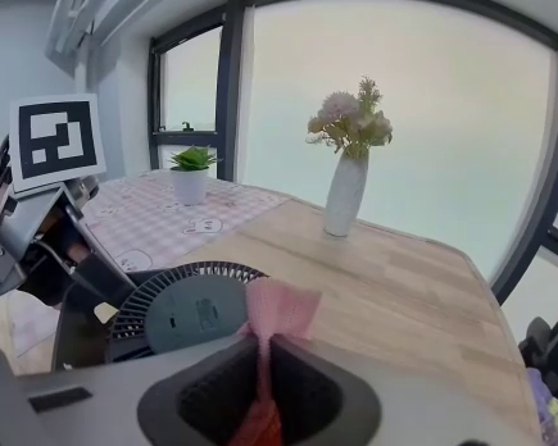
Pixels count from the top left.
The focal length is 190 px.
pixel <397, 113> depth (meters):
0.743
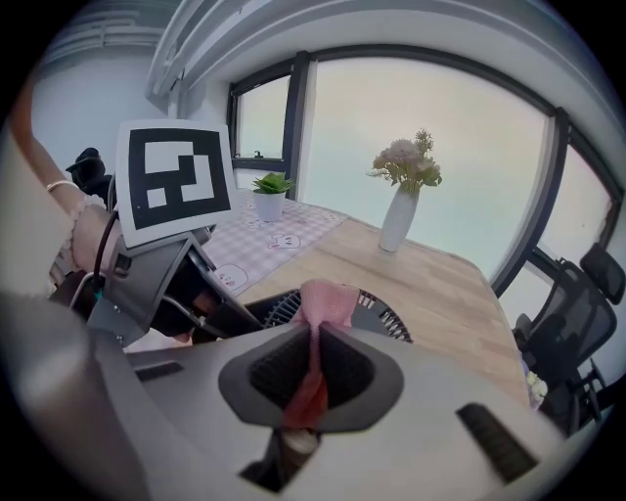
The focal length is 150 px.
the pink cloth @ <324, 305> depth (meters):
0.108
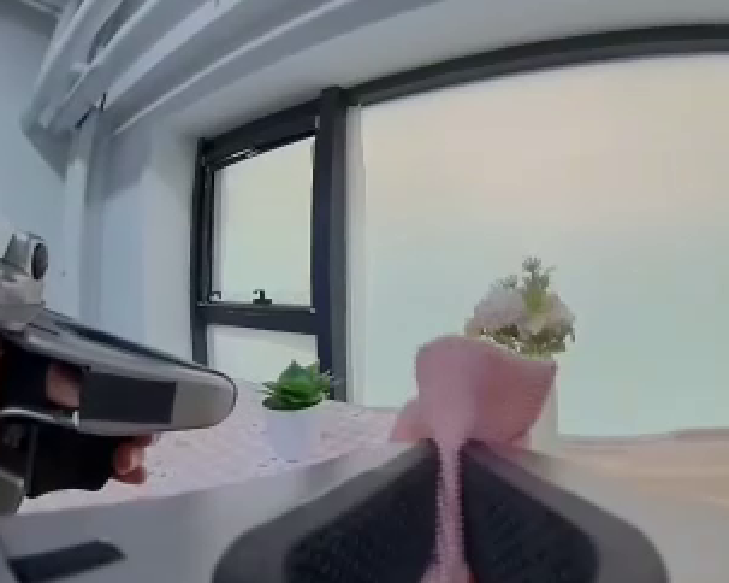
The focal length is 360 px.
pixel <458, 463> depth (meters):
0.101
